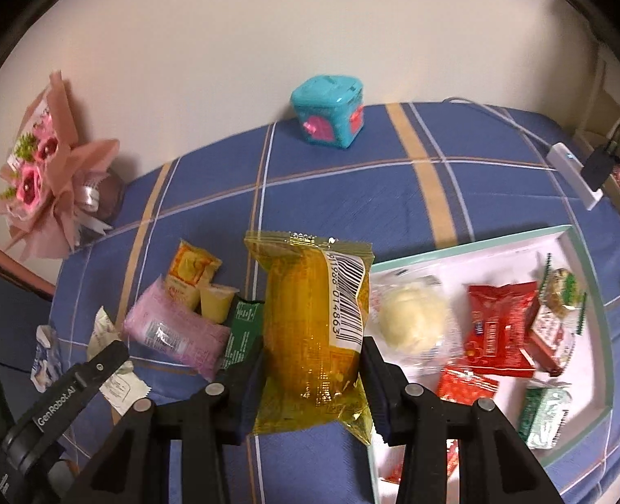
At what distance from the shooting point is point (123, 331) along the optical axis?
0.276 m

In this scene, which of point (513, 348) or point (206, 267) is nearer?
point (513, 348)

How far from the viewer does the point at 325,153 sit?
326 millimetres

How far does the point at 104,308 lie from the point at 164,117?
350 mm

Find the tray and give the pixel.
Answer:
(581, 251)

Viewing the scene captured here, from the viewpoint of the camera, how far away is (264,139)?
0.378 m

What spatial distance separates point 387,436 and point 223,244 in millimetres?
275

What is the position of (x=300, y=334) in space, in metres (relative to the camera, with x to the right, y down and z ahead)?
(-0.004, 0.033, 0.096)

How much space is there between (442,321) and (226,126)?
1.443 feet

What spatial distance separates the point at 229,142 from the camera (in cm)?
40.2

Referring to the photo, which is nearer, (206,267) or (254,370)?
(254,370)

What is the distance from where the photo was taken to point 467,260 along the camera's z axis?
8.36 inches

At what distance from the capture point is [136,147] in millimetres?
392

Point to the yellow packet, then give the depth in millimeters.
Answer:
[303,315], 99 millimeters

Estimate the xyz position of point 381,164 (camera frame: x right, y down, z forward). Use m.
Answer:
(0.089, -0.112, 0.295)

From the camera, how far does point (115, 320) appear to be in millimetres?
288

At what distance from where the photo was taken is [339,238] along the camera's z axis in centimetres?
26.0
